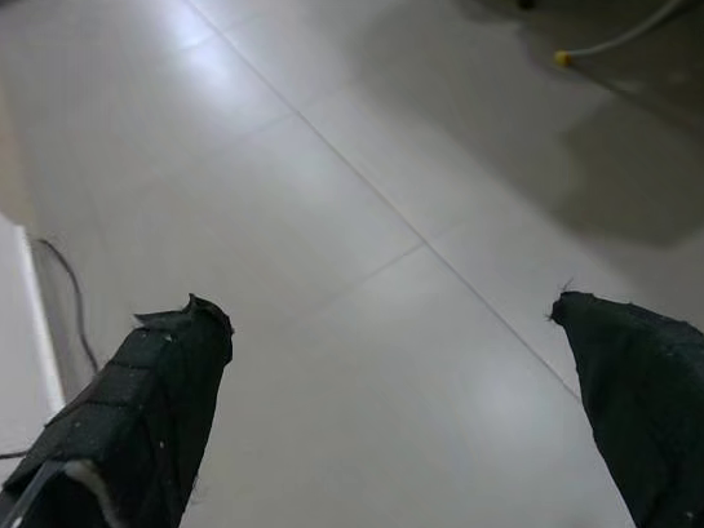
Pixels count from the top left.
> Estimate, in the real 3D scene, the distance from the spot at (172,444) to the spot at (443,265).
0.955 meters.
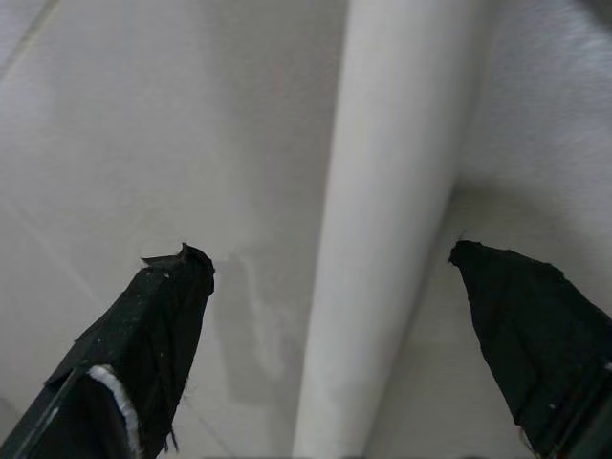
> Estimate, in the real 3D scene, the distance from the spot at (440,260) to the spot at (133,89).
0.104 meters.
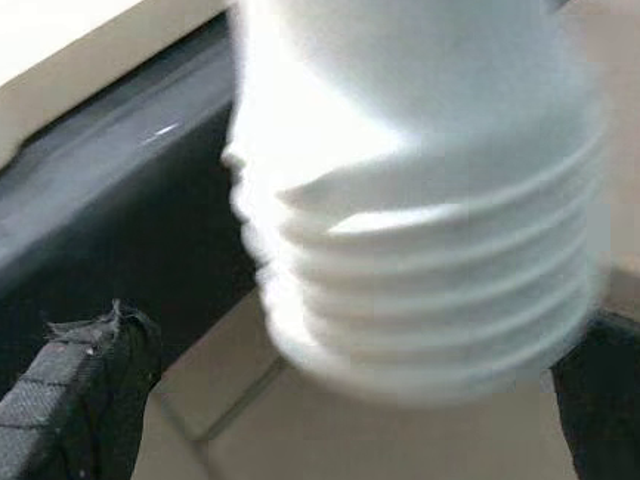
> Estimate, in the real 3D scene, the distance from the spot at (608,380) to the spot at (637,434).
0.008 meters.
